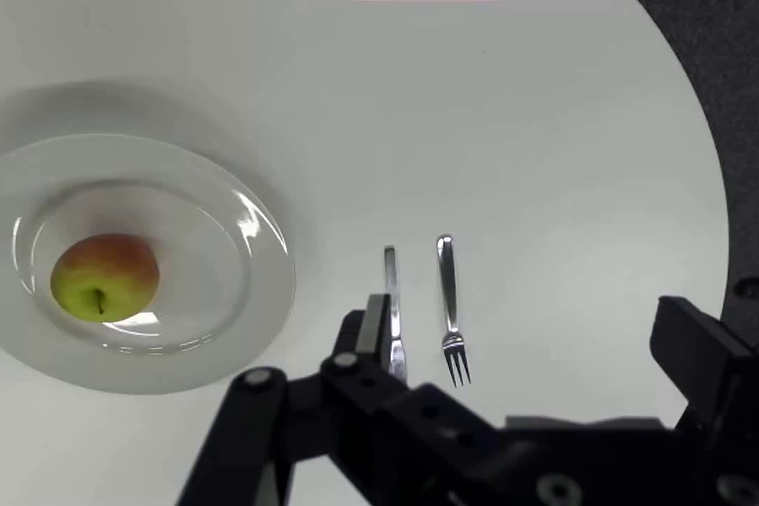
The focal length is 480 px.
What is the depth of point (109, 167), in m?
0.36
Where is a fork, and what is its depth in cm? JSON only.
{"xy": [452, 343], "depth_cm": 54.6}
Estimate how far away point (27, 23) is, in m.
0.32
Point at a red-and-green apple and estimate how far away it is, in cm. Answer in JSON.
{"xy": [105, 275], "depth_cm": 35.2}
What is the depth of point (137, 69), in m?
0.35
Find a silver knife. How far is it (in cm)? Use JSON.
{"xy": [390, 257], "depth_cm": 47.6}
